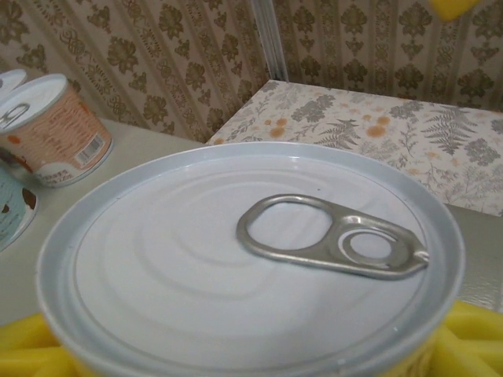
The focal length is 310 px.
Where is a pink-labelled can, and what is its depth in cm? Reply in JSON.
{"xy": [51, 133], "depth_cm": 22.9}
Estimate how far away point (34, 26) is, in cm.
49.4
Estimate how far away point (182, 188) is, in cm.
12.9
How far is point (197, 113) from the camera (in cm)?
81.4
